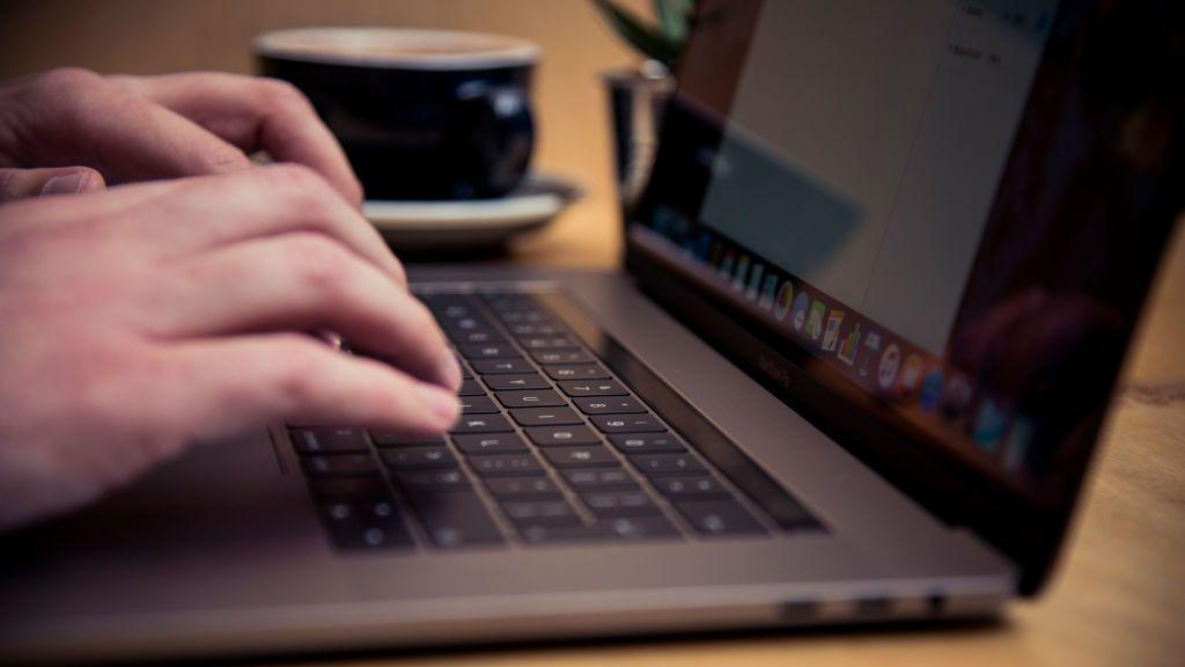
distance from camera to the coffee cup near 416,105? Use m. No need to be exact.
Its depth is about 0.65 m.

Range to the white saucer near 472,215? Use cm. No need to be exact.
It's 64 cm away.

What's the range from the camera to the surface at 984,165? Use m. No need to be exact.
0.43 m from the camera.

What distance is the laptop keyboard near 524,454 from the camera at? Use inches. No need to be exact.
It's about 17 in away.

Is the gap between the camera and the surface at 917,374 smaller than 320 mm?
no

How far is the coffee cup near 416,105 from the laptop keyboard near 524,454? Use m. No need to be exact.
About 0.26 m, straight-line.

